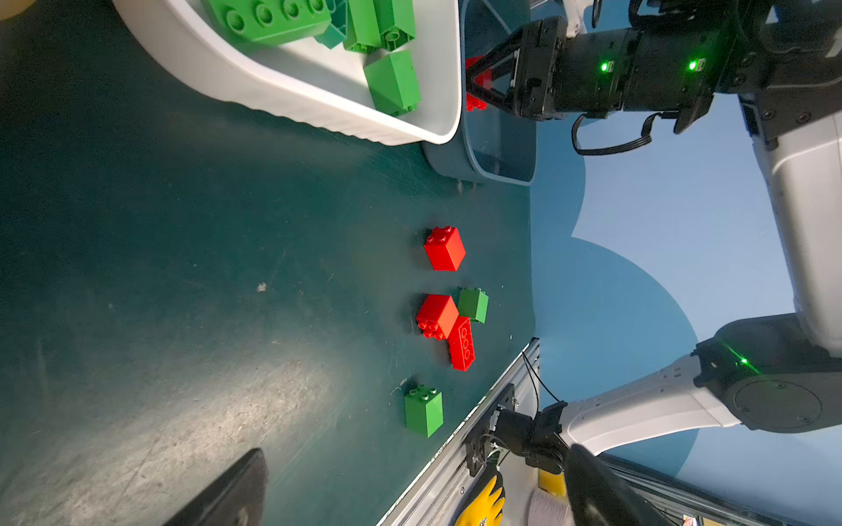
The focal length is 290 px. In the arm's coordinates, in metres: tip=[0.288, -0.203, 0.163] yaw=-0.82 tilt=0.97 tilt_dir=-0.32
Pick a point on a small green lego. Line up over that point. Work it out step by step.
Small green lego: at (422, 400)
Going straight down, the gripper lands at: (219, 363)
Offset right in the image ≈ 0.189 m
Offset up in the image ≈ -0.082 m
Image right, in the arm's axes = (cos(yaw), sin(yaw)) = (cos(-0.82), sin(-0.82)) = (0.682, -0.731)
Image up, in the arm's axes = (-sin(yaw), cos(yaw)) = (0.731, 0.682)
Move = offset right × image right + offset up × image up = 0.189 × (0.682, -0.731) + (-0.082) × (0.731, 0.682) = (0.069, -0.194) m
Target = tip + move = (0.288, -0.203) + (0.069, -0.194) = (0.357, -0.397) m
Length of the move = √(0.069² + (-0.194)²) = 0.206 m
Already lined up (within 0.02 m)? 0.206 ≥ 0.02, so no
